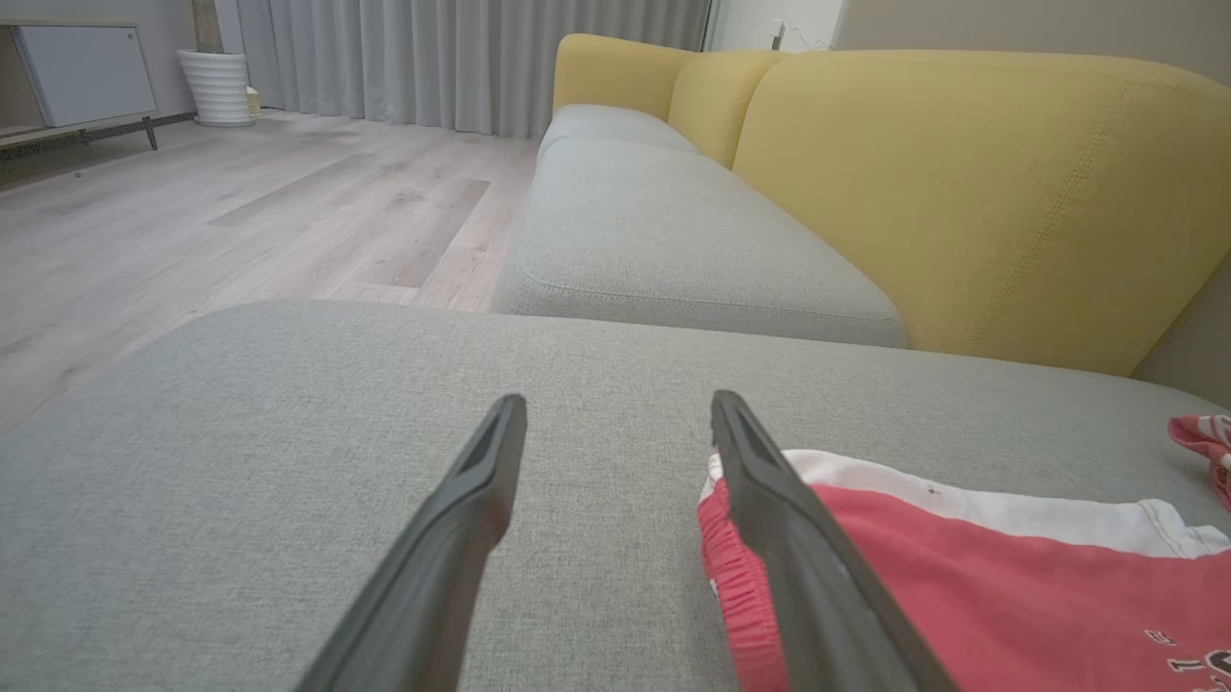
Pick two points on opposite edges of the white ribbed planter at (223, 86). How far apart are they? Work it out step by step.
Real size ≈ 27.9 cm
Endpoints: (192, 90), (247, 84)
Apparent size = √((247 − 192)² + (90 − 84)²) = 55 px
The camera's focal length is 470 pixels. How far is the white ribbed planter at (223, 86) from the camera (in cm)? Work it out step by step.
Depth = focal length × real size / apparent size = 470 × 27.9 / 55 = 238.4 cm
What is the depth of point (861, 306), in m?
0.625
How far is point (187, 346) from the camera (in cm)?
31.9
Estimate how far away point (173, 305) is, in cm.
99.6
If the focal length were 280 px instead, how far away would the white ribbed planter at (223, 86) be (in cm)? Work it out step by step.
Depth = focal length × real size / apparent size = 280 × 27.9 / 55 = 142.0 cm
